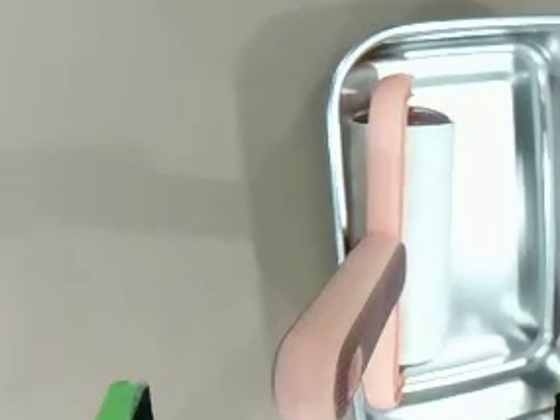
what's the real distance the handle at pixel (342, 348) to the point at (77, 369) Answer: 188 mm
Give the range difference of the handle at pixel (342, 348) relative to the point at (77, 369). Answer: -148 mm
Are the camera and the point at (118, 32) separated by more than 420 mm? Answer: No
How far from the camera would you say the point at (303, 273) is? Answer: 322 mm
